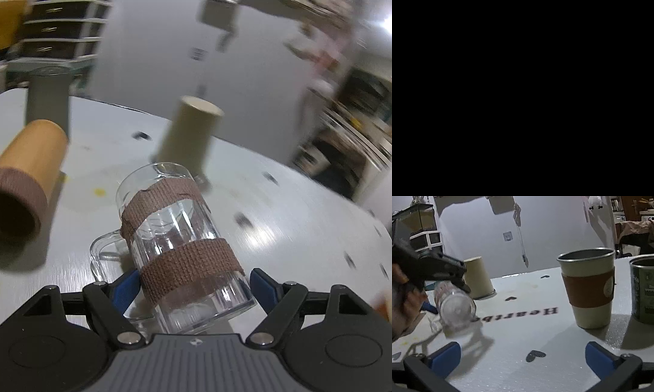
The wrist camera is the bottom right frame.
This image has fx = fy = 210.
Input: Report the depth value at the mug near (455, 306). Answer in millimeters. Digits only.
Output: 316
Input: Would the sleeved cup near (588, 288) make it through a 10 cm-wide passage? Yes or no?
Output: yes
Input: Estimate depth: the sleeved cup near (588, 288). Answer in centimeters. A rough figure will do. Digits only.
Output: 25
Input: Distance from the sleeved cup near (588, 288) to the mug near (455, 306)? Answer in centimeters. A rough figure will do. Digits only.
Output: 20
